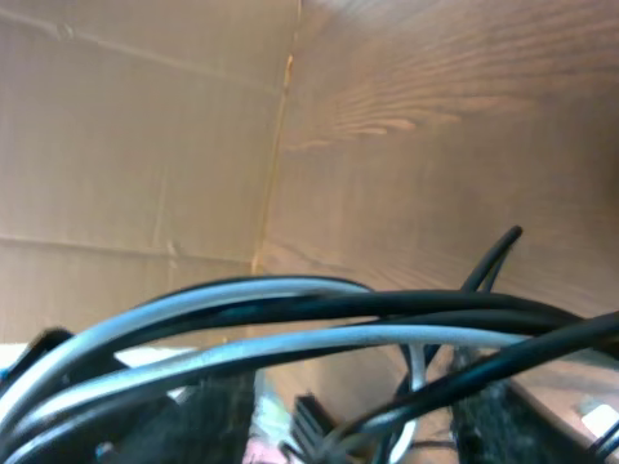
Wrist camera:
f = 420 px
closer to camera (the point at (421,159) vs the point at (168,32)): point at (421,159)
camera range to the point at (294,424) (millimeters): 617
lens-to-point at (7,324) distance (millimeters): 803
